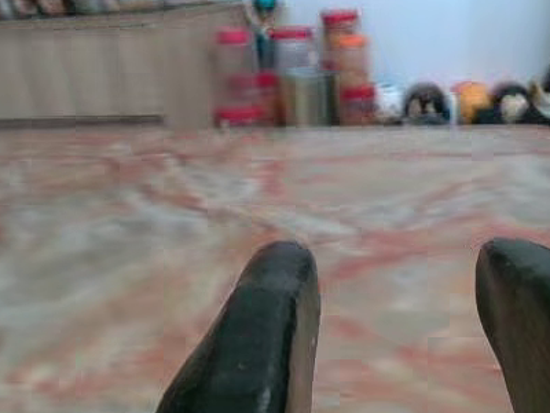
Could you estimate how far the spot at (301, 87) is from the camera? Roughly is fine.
It's about 118 cm away.
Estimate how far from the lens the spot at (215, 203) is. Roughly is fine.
Around 57 cm.
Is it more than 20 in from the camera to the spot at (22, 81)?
yes
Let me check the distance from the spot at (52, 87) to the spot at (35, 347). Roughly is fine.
Just about 77 cm.
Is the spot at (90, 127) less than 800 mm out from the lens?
no
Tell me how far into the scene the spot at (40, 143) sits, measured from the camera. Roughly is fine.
Depth: 87 cm.
